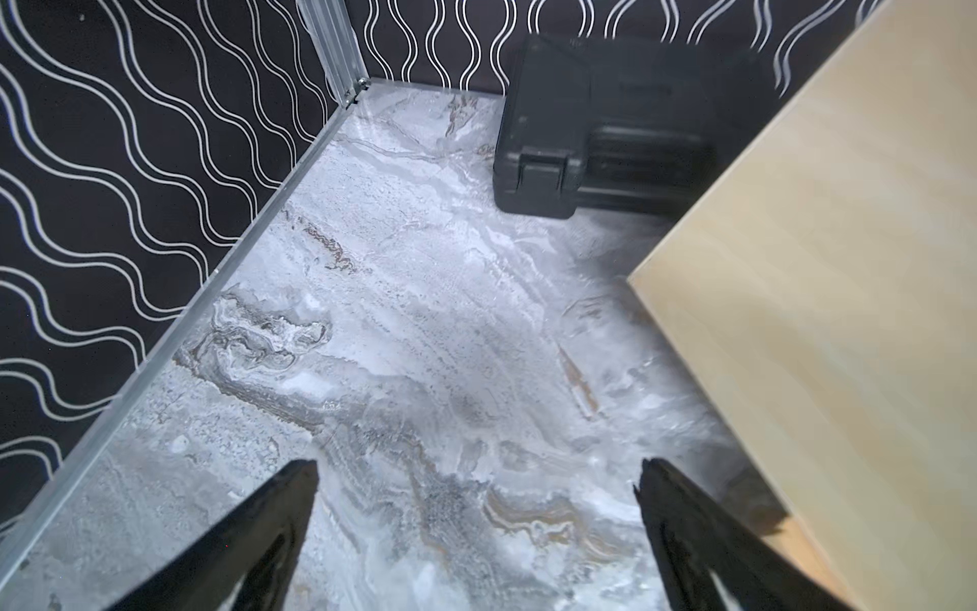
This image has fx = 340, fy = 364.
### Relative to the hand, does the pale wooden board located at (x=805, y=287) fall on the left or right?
right

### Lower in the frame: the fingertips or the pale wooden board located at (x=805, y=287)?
the fingertips

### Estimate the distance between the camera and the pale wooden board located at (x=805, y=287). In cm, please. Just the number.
13.9

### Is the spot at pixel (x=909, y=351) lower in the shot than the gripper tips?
no

